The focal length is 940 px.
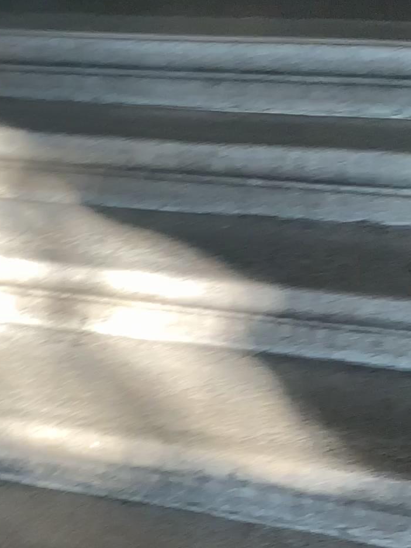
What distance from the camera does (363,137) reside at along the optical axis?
189 cm

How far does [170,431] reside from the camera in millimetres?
1366

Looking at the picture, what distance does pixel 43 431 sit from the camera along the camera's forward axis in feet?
4.57

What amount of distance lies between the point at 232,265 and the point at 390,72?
0.71 metres

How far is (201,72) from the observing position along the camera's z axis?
213 centimetres

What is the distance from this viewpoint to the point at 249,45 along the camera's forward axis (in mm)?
2081

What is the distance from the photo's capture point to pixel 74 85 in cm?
218

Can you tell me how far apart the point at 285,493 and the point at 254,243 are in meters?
0.47

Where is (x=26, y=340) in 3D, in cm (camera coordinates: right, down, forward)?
(-31, 11, 161)

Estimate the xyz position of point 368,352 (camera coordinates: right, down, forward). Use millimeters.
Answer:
(269, 132, 1581)

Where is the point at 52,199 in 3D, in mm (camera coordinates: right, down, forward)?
(-308, -150, 1884)

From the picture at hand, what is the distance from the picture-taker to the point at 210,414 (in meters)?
1.41

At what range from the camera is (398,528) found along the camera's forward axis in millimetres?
1356

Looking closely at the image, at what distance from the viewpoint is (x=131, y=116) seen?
1.95 metres
